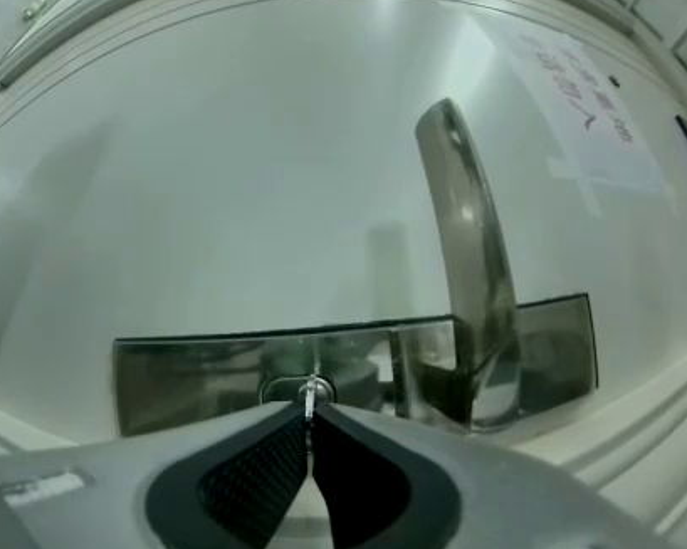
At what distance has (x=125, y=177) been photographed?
0.16 m

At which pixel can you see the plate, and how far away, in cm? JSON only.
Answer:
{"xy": [194, 371], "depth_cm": 12.3}

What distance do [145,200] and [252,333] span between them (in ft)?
0.44

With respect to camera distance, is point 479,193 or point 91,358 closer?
point 479,193

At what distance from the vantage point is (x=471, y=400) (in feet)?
0.26

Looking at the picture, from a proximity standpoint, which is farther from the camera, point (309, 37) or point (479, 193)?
point (309, 37)

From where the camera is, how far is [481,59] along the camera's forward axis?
0.679 feet

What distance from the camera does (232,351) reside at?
0.418ft

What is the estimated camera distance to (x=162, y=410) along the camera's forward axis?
0.12 meters

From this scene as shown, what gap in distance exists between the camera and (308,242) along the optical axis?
149 millimetres

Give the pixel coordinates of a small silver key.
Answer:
(311, 393)

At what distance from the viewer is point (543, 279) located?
151mm

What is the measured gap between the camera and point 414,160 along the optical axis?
0.17 m

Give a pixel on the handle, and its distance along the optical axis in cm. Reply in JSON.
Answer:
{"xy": [462, 247], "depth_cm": 8.9}

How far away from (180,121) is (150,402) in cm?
22.1

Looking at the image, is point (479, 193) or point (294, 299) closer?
point (479, 193)

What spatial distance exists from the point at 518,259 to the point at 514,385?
108mm

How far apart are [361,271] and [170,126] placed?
8.11 inches

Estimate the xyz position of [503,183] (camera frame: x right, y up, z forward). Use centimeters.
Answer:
(11.8, 6.5, 16.7)

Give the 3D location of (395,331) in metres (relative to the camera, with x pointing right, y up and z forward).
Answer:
(0.028, -0.030, 0.134)
